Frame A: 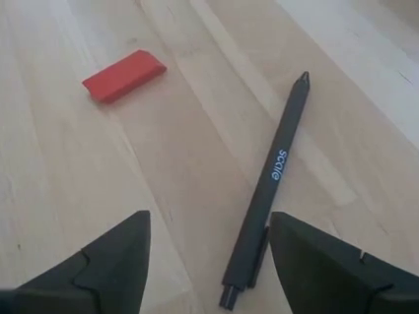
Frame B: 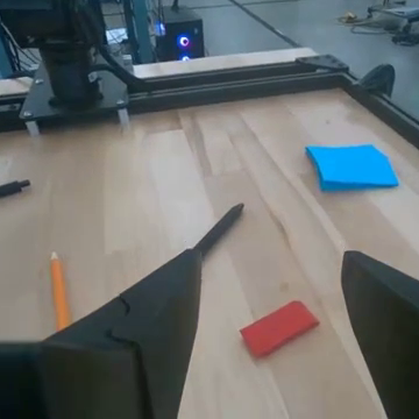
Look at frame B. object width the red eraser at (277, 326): 2.1 cm
